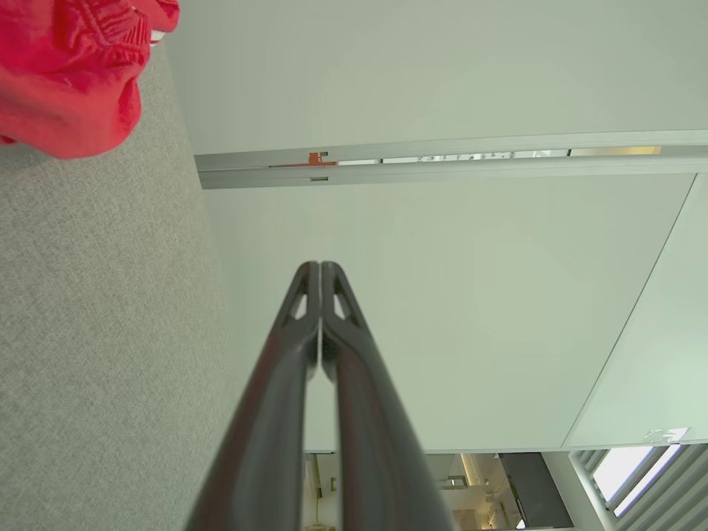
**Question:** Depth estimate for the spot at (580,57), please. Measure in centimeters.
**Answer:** I'd estimate 61.6cm.

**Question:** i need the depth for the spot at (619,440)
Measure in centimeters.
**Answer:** 117.9cm or so.

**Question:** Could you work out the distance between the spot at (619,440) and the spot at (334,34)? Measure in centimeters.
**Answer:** roughly 137.7cm

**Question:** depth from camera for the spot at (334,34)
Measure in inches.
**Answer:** I'd say 22.6in.

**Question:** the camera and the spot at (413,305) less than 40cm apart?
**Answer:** no

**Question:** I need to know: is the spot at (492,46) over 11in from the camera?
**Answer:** yes

